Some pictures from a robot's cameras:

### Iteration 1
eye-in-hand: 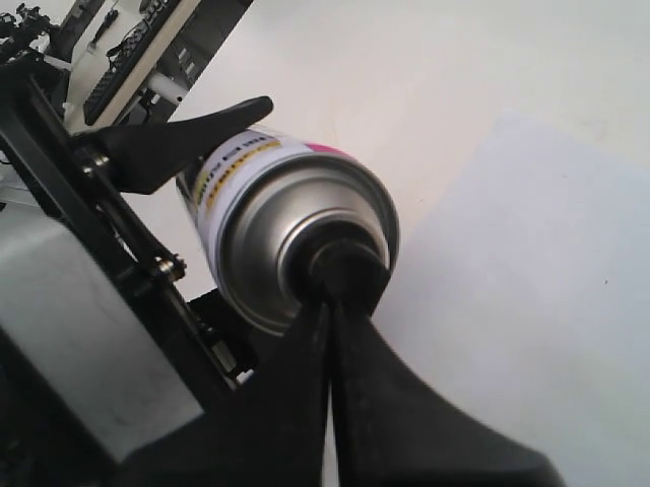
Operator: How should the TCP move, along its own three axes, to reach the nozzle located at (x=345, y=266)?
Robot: To get to the nozzle located at (x=345, y=266): 0.4 centimetres to the right, 1.8 centimetres up and 1.6 centimetres forward.

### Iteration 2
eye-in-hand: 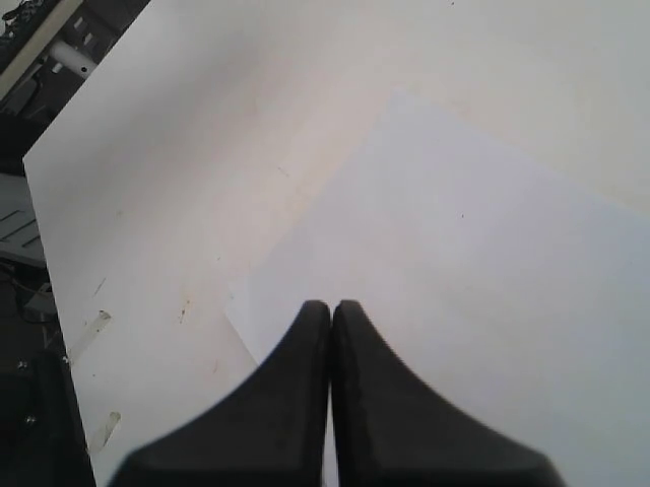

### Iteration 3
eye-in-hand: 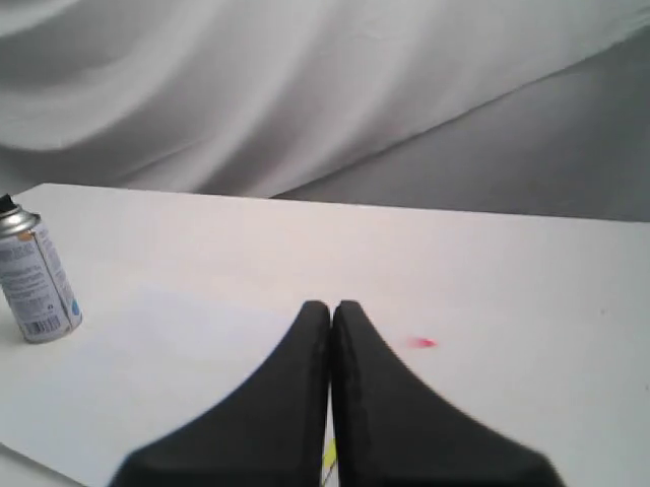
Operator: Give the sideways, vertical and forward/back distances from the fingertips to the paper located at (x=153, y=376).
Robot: 16.2 centimetres to the left, 23.4 centimetres down and 30.4 centimetres forward, relative to the hand.

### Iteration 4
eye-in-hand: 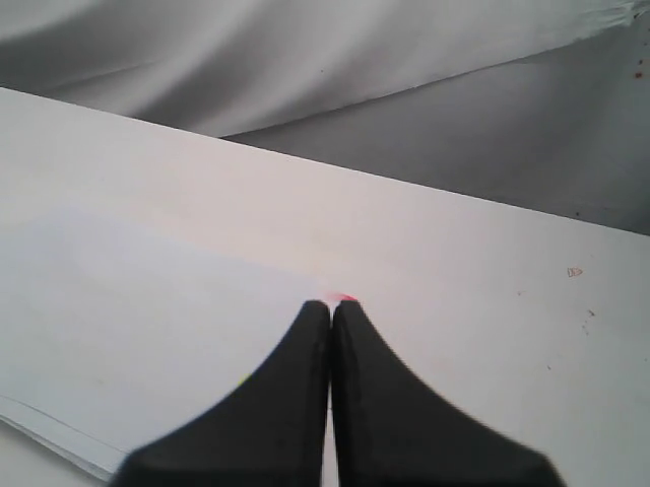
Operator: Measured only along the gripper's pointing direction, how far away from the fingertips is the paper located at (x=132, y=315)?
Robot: Approx. 28.5 centimetres.

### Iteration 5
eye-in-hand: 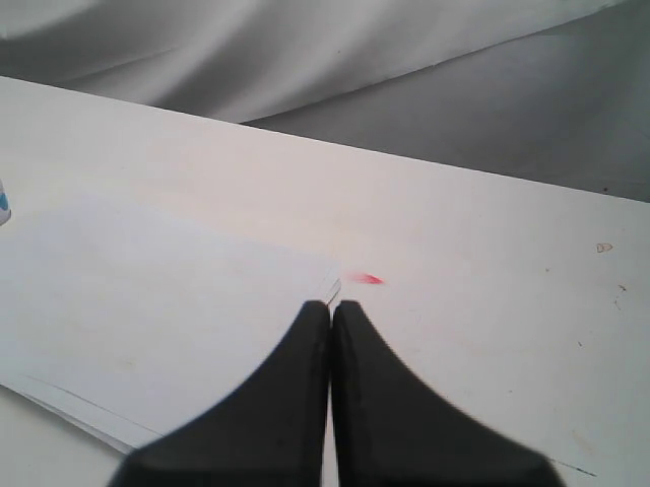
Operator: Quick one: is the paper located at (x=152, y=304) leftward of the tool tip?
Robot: Yes
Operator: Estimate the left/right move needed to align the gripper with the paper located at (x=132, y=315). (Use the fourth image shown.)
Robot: Close to 16.5 centimetres to the left.
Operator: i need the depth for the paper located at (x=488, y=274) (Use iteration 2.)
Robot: 30.9 centimetres.
